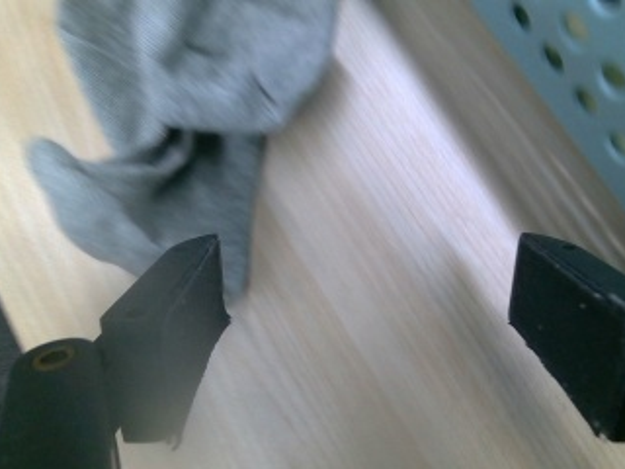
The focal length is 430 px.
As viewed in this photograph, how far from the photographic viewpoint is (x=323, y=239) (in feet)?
0.474

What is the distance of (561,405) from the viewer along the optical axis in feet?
0.412

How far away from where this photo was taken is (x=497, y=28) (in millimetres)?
130

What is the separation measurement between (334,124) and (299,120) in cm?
1.3

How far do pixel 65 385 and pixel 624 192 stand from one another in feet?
0.457

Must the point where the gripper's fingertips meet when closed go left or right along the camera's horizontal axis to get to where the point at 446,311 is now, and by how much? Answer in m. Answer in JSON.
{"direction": "right", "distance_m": 0.030}

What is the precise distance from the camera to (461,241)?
135 millimetres

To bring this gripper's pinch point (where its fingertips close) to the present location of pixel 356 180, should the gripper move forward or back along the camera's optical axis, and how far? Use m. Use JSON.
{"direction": "forward", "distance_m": 0.032}

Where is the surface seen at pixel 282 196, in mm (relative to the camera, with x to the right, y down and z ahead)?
(-10, -13, 148)

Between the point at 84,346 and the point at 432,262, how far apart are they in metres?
0.102

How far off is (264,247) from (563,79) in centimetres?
10.4

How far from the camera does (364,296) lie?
5.52 inches

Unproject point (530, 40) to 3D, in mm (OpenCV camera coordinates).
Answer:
(62, -55, 117)

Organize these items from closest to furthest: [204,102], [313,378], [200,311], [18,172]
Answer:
[200,311]
[204,102]
[313,378]
[18,172]

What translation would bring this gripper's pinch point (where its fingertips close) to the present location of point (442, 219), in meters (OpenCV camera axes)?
(0.029, -0.011, 0.025)

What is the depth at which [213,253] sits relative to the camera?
3.68 inches

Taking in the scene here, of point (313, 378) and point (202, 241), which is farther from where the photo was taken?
point (313, 378)

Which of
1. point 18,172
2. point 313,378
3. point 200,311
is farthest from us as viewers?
point 18,172

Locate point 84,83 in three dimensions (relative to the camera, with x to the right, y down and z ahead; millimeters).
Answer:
(-74, -50, 141)

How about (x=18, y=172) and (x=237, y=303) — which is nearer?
(x=237, y=303)

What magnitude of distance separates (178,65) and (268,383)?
0.338ft

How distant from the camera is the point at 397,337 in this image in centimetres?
13.7

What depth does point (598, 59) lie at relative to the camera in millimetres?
96

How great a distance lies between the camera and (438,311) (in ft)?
0.443

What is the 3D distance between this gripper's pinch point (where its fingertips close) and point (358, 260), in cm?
3.0

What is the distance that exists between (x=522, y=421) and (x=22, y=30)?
0.233m

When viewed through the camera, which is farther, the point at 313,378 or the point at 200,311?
the point at 313,378
